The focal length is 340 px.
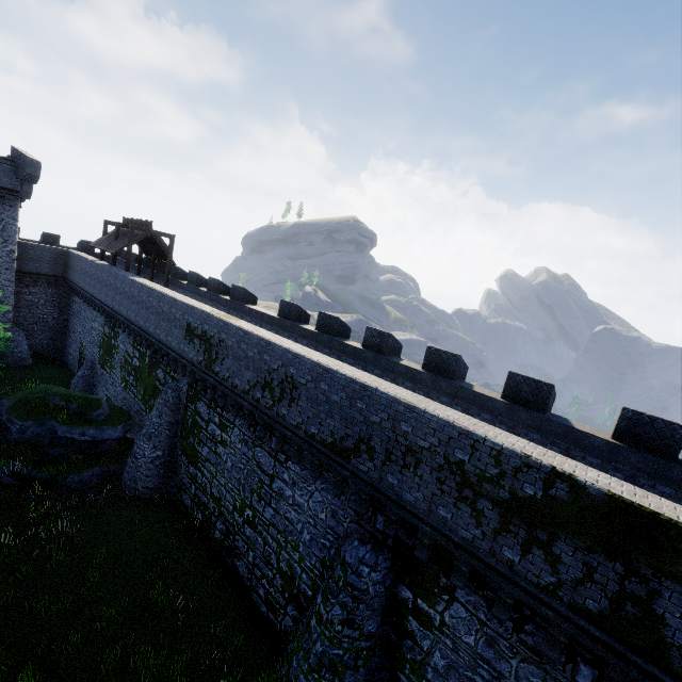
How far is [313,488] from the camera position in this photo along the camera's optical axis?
11.5 m

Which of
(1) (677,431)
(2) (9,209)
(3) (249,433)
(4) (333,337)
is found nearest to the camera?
(1) (677,431)

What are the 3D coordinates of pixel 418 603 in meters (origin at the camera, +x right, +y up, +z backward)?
(2.04, -6.94, -9.02)

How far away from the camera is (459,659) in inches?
326

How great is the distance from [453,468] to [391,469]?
1724 mm

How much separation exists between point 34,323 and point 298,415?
34.5 m

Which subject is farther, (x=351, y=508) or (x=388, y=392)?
(x=351, y=508)

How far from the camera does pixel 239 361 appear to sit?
1362 centimetres

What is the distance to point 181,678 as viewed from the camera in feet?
34.3

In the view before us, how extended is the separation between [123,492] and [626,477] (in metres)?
21.0

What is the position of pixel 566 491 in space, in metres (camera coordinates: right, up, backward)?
(4.32, -2.89, -6.54)

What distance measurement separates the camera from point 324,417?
10609mm

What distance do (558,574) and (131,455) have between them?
1896cm

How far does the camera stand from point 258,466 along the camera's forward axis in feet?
44.3

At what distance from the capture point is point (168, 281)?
27.0 meters

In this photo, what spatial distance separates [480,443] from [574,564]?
260cm

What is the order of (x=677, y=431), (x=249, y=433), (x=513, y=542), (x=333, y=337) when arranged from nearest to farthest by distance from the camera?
(x=513, y=542)
(x=677, y=431)
(x=249, y=433)
(x=333, y=337)

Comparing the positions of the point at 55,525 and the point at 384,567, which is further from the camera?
the point at 55,525

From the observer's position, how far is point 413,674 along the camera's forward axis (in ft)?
29.7

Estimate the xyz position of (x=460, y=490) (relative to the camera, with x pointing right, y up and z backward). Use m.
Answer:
(2.76, -3.44, -7.84)

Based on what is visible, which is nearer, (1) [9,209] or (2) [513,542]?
(2) [513,542]

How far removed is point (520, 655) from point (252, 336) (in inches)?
459

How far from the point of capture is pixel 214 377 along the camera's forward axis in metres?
14.7
